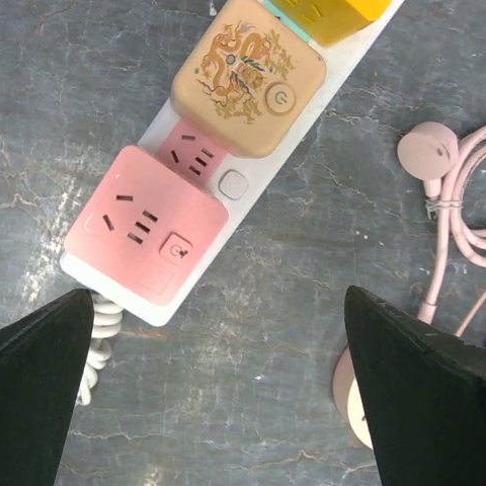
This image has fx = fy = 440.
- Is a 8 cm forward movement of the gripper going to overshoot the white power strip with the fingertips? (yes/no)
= no
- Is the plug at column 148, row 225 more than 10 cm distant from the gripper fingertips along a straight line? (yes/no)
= no
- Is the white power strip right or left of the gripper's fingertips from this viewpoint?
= right
